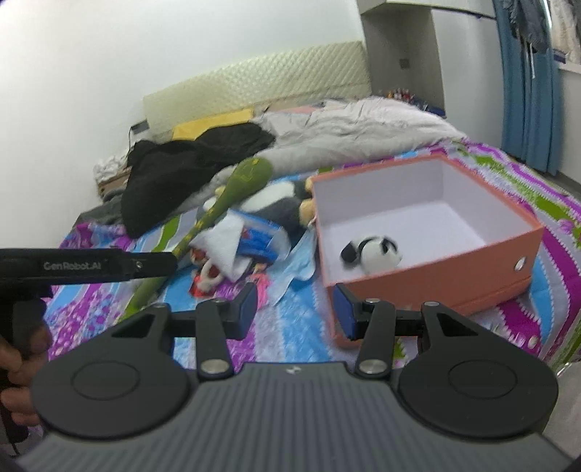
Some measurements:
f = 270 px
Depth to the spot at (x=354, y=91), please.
192.6 centimeters, roughly.
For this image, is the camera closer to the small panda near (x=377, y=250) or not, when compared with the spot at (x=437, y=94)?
Yes.
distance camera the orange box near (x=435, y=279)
Maybe 27.0 centimeters.
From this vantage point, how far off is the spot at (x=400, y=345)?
30.5 centimeters.
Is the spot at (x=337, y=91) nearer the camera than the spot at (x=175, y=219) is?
No.
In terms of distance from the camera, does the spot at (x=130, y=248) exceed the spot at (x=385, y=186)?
Yes.
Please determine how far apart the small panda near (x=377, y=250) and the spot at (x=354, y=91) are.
It's about 191.9 centimeters.
